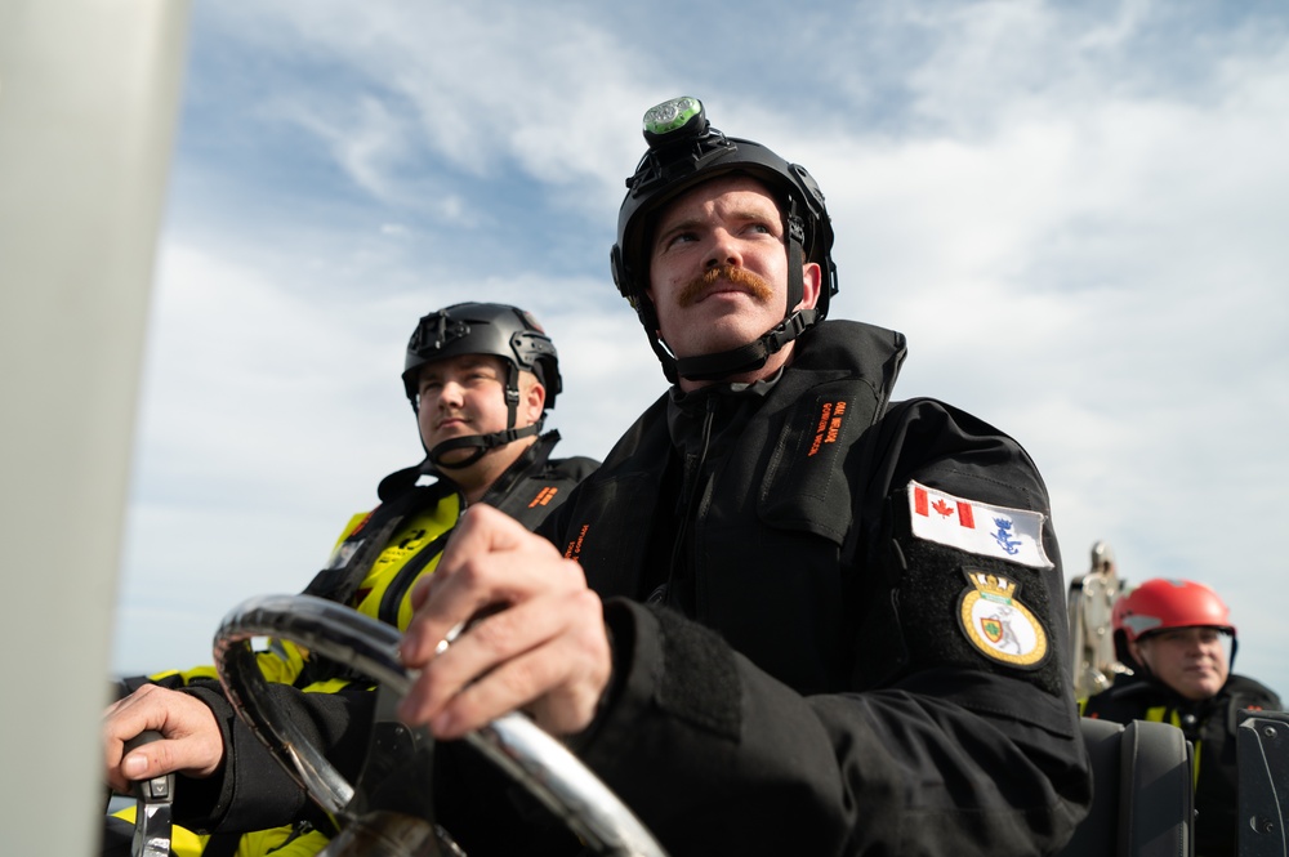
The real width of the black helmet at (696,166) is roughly 0.24 meters.
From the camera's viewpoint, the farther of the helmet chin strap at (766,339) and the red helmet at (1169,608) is the red helmet.
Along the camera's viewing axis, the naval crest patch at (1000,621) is 1.14 meters out.
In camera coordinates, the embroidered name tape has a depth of 1.22 meters.
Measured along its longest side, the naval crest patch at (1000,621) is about 0.09 meters.
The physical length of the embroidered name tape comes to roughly 0.12 meters.
